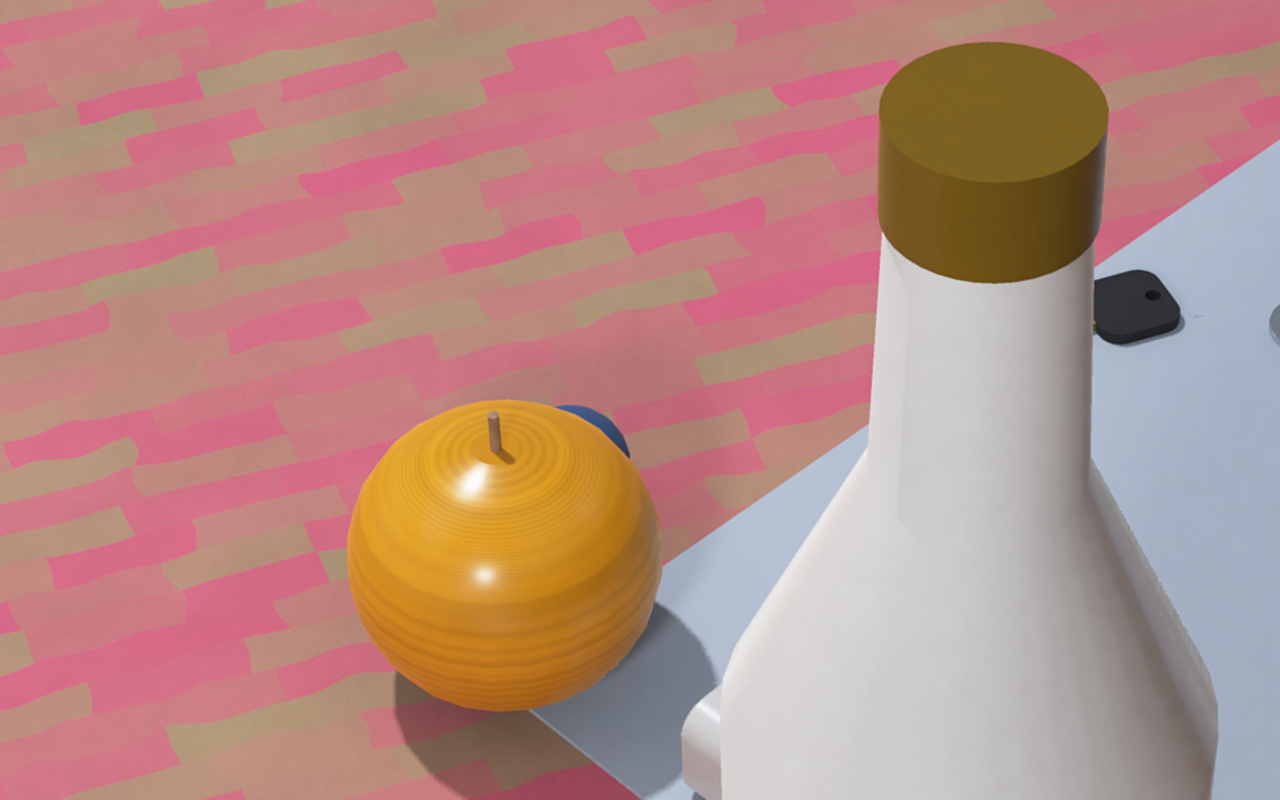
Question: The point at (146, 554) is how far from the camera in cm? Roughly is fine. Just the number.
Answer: 83

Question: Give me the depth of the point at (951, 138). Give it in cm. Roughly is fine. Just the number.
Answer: 45

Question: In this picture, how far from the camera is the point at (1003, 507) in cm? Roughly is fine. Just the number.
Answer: 48

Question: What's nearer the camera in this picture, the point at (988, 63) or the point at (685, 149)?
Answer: point at (988, 63)

